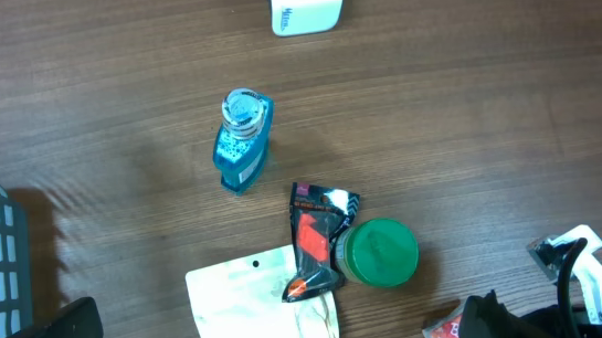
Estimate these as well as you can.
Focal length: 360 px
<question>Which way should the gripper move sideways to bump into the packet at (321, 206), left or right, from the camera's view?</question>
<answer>Right</answer>
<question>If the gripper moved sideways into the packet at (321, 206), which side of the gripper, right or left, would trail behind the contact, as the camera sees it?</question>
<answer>Left</answer>
